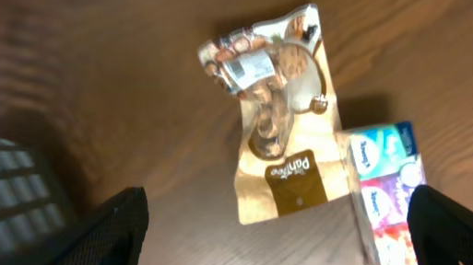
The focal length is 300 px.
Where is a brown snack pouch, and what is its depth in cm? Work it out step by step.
Location: (265, 62)
Endpoints: (256, 24), (301, 209)
Apparent size = sqrt((301 - 256)^2 + (209 - 24)^2) = 190 px
Actual size ≈ 23.5 cm
Distance from the camera = focal length * actual size / apparent size = 300 * 23.5 / 190 = 37.1 cm
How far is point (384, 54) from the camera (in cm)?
39.1
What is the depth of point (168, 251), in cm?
35.9
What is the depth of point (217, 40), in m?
0.362
